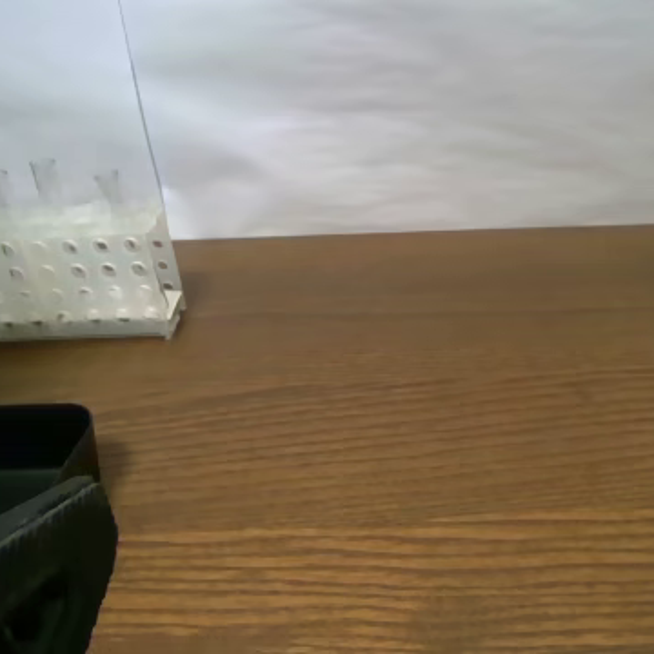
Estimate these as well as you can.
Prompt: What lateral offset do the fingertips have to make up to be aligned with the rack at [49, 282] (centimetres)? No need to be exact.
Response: left 28 cm

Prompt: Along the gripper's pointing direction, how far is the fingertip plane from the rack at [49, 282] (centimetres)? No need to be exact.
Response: 30 cm

